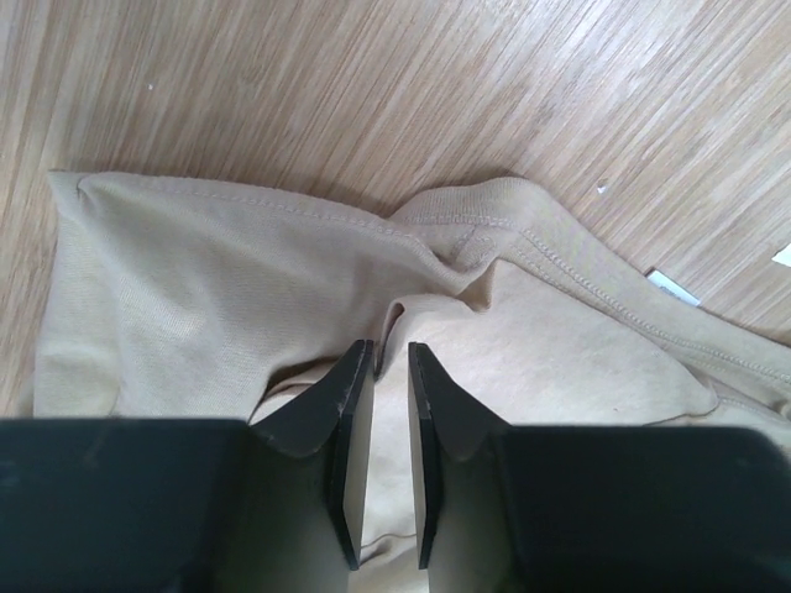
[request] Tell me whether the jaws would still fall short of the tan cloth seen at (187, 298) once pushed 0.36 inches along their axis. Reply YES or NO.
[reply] YES
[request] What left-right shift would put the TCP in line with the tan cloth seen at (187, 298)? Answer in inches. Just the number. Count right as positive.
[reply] -2.6
